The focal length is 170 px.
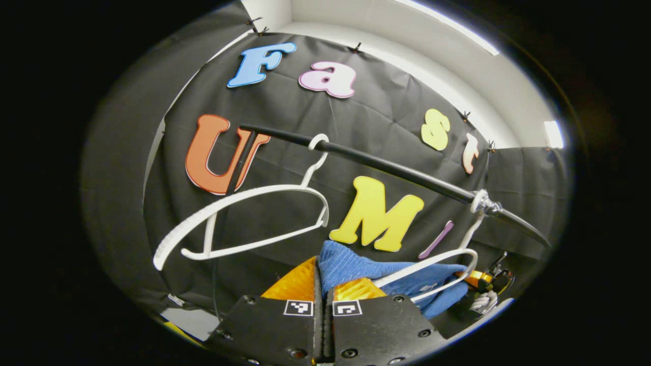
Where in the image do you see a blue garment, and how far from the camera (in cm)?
[356,269], 10.6 cm

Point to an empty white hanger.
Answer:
[244,223]

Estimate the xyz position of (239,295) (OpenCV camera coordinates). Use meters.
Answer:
(-0.363, 0.531, 0.473)

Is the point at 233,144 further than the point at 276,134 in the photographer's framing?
Yes

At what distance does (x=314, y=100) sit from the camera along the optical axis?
46.4cm

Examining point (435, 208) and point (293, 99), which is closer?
point (293, 99)

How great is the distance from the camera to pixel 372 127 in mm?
519

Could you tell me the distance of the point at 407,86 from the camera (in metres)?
0.519

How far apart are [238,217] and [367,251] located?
1.486 feet

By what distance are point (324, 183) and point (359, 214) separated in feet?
0.507

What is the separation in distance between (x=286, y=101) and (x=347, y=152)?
15.67 inches

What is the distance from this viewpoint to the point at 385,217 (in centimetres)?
50.3

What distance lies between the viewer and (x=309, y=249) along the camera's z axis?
1.589ft

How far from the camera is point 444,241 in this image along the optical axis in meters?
0.598

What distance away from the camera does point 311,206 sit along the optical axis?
0.486m

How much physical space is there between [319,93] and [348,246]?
588 millimetres

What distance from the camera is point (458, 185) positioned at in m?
0.599

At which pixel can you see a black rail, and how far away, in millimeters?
(386, 168), 171 millimeters

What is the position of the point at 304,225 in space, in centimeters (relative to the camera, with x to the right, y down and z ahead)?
(-6.0, 13.7, 48.4)

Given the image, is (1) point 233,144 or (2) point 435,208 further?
(2) point 435,208
